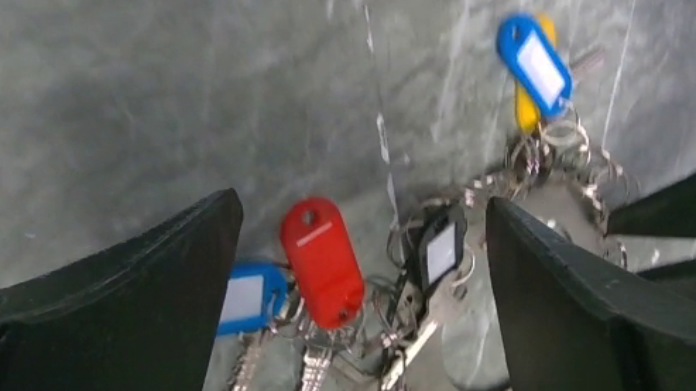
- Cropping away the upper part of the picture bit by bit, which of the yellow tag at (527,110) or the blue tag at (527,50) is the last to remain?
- the yellow tag
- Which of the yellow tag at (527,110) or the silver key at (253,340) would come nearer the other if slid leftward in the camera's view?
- the yellow tag
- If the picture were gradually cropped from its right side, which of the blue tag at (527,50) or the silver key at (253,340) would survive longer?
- the silver key
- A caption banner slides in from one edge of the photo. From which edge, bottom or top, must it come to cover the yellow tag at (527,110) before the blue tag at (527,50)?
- bottom
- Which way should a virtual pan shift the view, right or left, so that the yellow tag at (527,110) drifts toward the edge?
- left
